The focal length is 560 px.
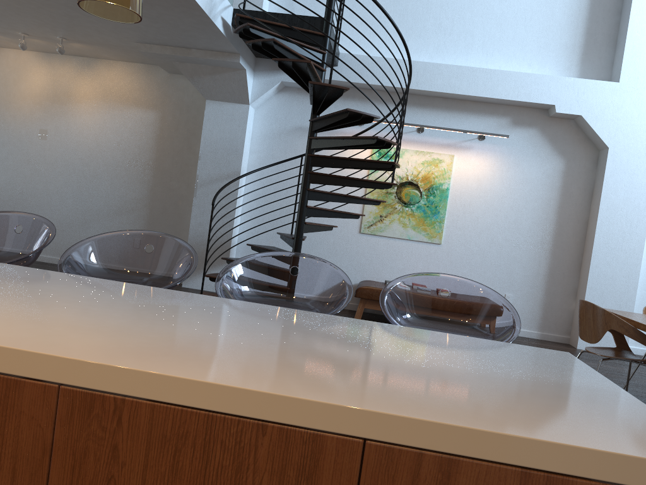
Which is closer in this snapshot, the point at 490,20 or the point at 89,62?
the point at 490,20

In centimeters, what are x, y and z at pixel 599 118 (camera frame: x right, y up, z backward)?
(344, 154, -695)

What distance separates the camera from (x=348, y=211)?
25.0ft

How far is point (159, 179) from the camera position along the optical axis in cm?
791

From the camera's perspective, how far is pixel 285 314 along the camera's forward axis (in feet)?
5.74

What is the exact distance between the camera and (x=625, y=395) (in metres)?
1.31

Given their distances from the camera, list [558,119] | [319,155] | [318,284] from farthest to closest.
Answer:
1. [558,119]
2. [319,155]
3. [318,284]

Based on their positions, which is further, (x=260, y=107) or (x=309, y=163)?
(x=260, y=107)

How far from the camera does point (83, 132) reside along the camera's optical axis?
8.01 metres

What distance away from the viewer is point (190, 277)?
758 cm

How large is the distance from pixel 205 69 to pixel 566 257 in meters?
5.26

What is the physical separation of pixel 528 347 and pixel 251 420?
1.11 m

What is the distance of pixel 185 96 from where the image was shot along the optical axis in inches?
308

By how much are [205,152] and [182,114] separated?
77cm

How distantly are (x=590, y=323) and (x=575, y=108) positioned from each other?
374 centimetres

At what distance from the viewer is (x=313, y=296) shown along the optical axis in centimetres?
231

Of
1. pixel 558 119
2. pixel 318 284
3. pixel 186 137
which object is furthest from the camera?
pixel 186 137

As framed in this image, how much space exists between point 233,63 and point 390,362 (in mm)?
6155

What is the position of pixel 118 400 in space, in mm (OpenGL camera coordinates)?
(-367, -284, -1007)

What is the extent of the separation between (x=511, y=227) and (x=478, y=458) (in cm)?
686

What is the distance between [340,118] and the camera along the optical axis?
5439mm

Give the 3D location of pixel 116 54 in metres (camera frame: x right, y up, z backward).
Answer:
(-2.80, 2.54, -7.57)

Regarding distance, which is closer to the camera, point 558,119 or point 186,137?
point 558,119
